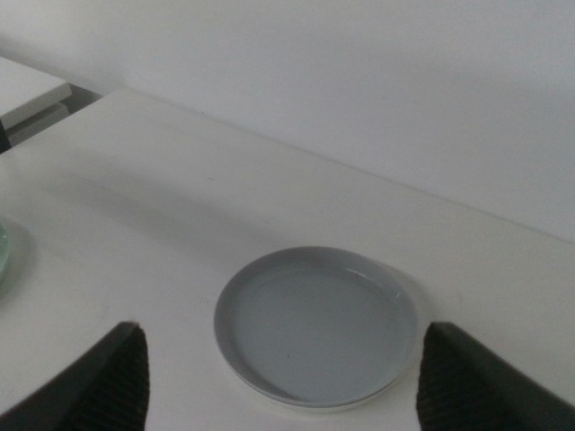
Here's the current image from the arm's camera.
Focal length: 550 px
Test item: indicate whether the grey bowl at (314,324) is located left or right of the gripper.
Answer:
Right.
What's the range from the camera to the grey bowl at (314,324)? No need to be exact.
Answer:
~20 inches.
